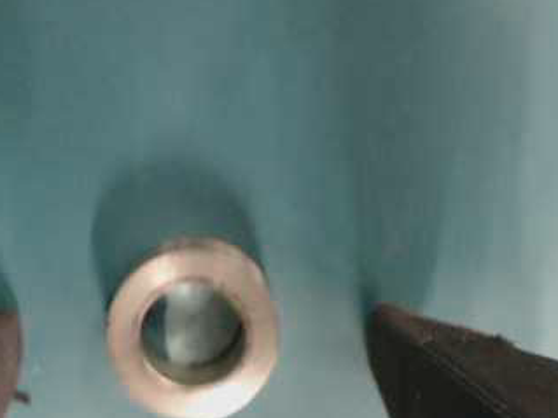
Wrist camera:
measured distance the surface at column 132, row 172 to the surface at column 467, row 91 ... 5.1 centimetres
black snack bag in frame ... no
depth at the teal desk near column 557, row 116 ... 16.9 centimetres
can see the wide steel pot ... no
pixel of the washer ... column 191, row 331
